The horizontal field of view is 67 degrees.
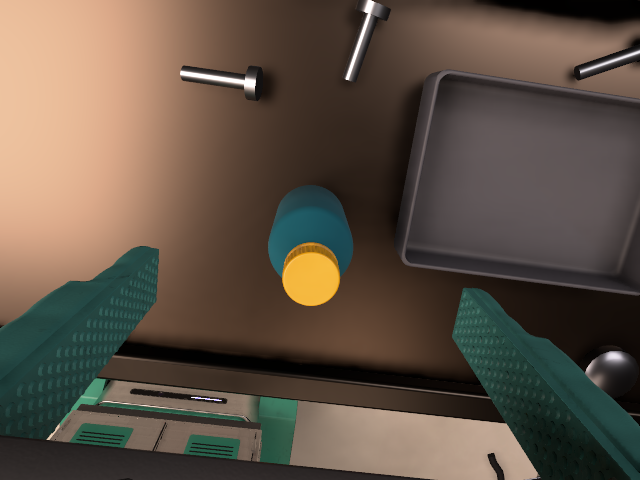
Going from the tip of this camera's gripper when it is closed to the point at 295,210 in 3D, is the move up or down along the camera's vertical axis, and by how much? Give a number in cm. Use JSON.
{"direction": "up", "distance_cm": 4.0}

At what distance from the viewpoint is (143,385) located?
43.63 inches

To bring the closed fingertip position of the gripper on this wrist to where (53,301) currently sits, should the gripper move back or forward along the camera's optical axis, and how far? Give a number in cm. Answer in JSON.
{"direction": "back", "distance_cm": 6.8}

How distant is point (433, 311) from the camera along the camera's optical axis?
0.380 meters

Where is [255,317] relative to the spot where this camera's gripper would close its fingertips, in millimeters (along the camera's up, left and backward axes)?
(-38, 46, -171)

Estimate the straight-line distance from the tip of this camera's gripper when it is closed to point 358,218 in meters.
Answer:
0.160

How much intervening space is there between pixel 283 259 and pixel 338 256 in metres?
0.030

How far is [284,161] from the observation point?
346 mm

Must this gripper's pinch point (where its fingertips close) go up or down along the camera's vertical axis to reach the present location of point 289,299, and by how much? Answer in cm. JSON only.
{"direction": "down", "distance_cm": 2.3}

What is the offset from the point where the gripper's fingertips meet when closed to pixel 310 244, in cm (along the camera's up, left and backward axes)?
(2.1, 0.1, -3.5)

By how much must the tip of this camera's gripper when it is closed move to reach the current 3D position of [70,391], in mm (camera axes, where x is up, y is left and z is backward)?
(-17, 62, 79)

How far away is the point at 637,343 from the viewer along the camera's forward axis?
392 millimetres

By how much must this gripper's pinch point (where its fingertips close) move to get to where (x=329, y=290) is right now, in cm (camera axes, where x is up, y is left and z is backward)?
(-0.1, -0.9, -2.6)

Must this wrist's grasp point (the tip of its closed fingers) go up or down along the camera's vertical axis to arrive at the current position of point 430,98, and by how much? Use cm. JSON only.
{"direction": "up", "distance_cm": 11.3}

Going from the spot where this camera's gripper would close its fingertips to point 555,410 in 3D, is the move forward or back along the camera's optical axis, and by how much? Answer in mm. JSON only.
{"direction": "back", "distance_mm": 79}

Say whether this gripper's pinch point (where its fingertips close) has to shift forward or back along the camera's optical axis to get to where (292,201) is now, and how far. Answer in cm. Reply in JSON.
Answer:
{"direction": "forward", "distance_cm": 9.5}

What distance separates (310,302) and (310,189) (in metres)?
0.114

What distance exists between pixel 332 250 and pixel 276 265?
0.037 m

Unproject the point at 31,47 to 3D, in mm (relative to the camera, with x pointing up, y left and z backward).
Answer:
(128, 192, -322)

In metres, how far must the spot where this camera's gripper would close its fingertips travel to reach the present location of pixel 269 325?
0.183
